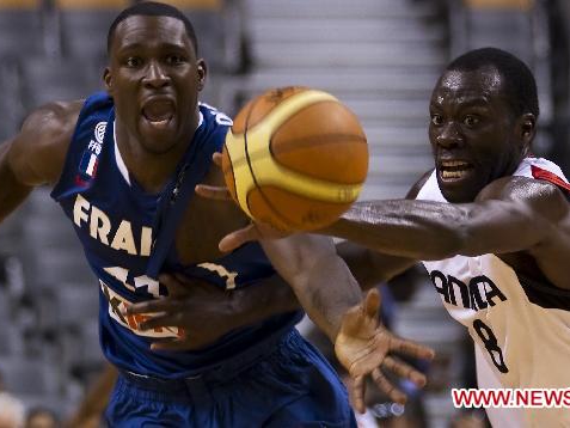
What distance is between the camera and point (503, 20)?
79.7ft

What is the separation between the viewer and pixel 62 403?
1811cm

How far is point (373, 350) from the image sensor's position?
7.24 m

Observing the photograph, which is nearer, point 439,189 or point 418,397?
point 439,189

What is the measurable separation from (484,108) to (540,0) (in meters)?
14.3

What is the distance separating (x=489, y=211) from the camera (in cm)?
746

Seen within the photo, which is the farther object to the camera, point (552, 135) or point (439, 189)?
point (552, 135)

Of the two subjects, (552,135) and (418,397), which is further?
(552,135)

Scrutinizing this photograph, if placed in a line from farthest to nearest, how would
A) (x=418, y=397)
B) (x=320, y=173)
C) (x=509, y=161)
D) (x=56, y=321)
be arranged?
(x=56, y=321) → (x=418, y=397) → (x=509, y=161) → (x=320, y=173)

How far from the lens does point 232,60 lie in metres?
22.6

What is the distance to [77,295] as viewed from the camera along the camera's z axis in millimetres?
20110

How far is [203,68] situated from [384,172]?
12.2m

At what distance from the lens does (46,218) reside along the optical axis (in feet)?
69.8

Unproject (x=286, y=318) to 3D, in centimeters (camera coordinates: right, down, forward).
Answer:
(0, 36, 930)

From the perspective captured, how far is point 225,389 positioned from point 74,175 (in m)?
0.89

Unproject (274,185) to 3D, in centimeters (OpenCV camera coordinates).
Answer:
(-3, -7, 694)

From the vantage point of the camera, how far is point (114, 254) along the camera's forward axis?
901 cm

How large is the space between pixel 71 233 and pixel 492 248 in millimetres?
13729

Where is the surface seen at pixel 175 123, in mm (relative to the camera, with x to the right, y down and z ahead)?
(-355, -291, 8680)

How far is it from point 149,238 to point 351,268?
90cm

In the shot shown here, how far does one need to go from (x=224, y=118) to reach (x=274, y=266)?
0.75 metres

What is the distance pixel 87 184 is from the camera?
9024 millimetres

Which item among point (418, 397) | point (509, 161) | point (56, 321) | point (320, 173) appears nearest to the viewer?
point (320, 173)
